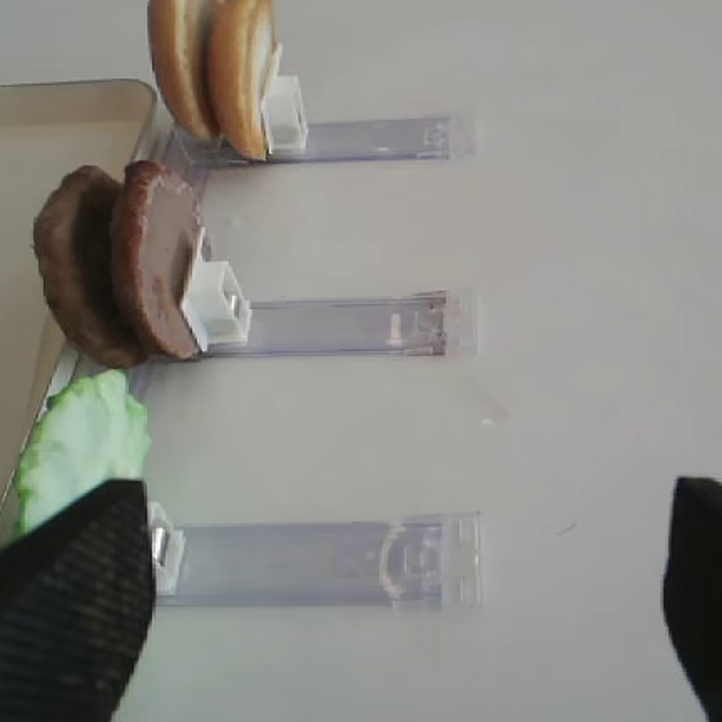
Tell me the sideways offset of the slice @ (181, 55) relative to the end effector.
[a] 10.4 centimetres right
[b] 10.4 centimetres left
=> [b] 10.4 centimetres left
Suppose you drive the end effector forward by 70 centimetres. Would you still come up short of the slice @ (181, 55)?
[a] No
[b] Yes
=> [a] No
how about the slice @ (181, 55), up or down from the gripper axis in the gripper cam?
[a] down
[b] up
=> [b] up
